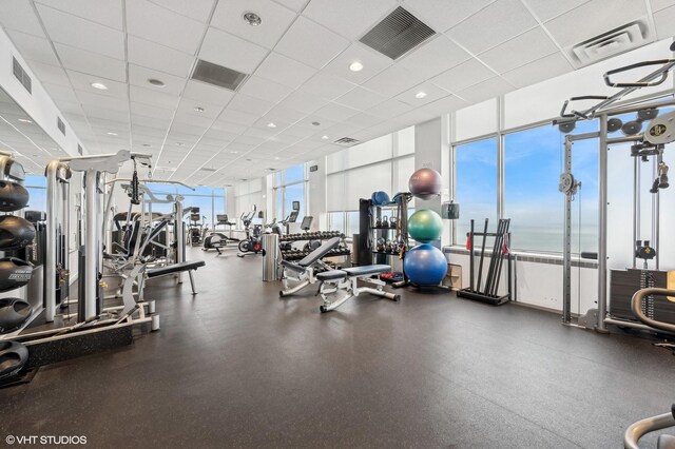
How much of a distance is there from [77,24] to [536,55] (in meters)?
4.91

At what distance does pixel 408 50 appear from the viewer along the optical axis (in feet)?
10.6

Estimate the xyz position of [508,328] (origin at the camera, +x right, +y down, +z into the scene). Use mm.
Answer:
(1910, 1158, 3109)

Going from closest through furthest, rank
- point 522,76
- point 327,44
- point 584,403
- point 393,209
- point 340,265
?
point 584,403, point 327,44, point 522,76, point 393,209, point 340,265

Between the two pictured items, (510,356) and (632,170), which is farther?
(632,170)

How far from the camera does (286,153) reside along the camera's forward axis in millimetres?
8148

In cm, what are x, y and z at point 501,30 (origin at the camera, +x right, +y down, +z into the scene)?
(168, -199, 285)

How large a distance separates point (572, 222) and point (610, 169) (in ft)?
2.51

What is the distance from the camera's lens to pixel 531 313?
364 centimetres

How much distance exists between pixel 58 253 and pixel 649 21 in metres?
6.83

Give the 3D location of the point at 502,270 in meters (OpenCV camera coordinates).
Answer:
(2.55, 0.71, 4.31)

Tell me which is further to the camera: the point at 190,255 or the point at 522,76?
the point at 190,255

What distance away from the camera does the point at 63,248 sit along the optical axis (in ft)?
11.2

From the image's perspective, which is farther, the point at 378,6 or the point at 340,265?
the point at 340,265

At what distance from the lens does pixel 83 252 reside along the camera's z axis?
104 inches

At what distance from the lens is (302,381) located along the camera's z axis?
208cm

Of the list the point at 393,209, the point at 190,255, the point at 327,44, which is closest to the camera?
the point at 327,44

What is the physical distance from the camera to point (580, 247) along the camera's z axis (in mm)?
3648

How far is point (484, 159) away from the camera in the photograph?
486 cm

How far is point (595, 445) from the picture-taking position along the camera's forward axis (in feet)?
4.89

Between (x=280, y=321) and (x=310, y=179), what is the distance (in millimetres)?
6749

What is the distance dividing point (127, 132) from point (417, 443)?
7.64 m

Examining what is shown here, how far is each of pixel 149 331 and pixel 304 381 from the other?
79.3 inches
